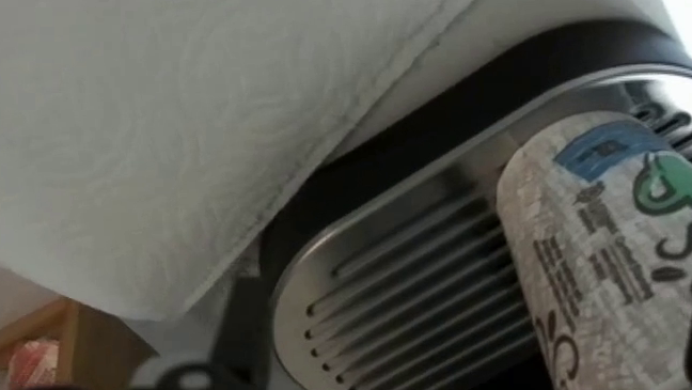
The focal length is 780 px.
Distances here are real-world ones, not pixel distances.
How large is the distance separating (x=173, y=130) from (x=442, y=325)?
131mm

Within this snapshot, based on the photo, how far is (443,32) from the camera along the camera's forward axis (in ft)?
0.92

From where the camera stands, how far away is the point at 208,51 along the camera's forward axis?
0.27m

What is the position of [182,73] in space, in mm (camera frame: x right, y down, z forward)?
(-56, -42, 269)

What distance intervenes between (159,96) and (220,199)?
0.157 feet

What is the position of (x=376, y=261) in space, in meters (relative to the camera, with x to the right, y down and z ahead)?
(0.011, 0.025, 0.289)

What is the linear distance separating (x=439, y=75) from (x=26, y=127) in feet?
0.48

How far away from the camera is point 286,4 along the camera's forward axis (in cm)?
26.1

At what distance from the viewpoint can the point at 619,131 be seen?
9.96 inches

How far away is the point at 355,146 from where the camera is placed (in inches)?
11.89

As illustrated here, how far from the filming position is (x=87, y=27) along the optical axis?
0.833 ft

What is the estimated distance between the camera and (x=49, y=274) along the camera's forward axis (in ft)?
0.99

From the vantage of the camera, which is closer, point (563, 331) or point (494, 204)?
point (563, 331)

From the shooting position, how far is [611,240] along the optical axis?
21.8 centimetres

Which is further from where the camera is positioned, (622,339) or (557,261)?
(557,261)

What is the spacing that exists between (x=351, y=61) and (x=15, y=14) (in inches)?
4.37

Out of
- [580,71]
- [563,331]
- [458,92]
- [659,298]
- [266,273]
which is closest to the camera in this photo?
[659,298]

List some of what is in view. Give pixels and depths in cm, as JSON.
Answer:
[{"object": "white paper cup", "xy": [634, 247], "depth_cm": 21.2}, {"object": "white paper towel", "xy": [123, 50], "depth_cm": 26.1}]
